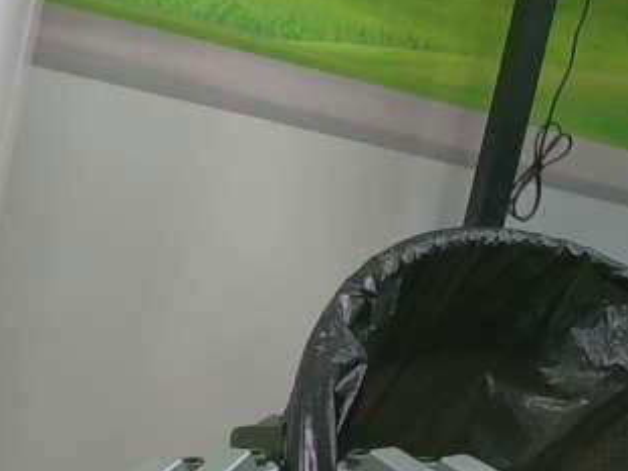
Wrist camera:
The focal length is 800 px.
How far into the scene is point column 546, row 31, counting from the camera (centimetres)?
Roughly 108.6 cm.
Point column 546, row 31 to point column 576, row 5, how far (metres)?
Roughly 0.215 m.
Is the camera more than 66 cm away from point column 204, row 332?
Yes.
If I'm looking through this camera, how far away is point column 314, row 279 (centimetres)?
Roughly 117.7 cm.
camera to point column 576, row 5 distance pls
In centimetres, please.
Roughly 126.0 cm.
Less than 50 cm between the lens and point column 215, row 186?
No.
